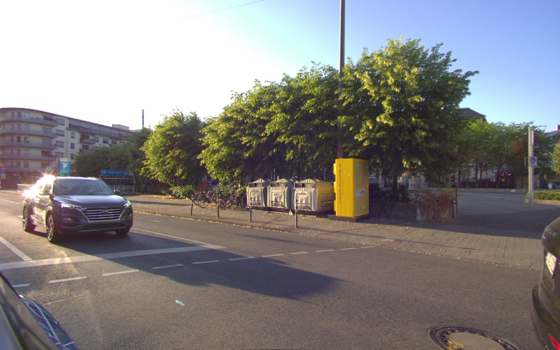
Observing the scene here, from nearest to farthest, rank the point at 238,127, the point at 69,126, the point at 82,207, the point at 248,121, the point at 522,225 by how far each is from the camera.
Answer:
the point at 82,207
the point at 522,225
the point at 248,121
the point at 238,127
the point at 69,126

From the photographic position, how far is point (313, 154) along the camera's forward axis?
570 inches

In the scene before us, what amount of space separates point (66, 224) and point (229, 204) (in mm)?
10629

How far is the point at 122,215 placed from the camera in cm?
827

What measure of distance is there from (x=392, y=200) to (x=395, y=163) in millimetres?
1872

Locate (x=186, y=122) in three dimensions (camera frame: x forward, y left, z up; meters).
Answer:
(28.42, 8.68, 4.92)

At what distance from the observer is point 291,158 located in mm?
14008

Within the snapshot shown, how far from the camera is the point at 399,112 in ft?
36.4

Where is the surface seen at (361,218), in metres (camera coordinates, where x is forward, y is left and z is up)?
(11.78, -3.47, -1.73)

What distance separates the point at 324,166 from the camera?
45.5 ft

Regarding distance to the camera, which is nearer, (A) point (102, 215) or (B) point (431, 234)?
(A) point (102, 215)

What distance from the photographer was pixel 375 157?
11.8 meters

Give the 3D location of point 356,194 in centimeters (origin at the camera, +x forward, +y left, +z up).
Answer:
(1149, -320, -78)

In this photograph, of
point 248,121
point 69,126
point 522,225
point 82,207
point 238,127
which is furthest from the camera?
point 69,126

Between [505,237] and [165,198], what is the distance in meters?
27.2

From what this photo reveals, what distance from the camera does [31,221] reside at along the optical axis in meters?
8.43

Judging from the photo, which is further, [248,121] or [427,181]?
[248,121]

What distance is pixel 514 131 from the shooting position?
5092 centimetres

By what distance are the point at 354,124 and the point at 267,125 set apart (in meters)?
5.99

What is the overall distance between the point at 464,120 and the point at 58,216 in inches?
519

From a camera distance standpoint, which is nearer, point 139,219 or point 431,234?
point 431,234

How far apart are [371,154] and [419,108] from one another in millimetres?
2489

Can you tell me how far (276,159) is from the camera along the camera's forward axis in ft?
57.3
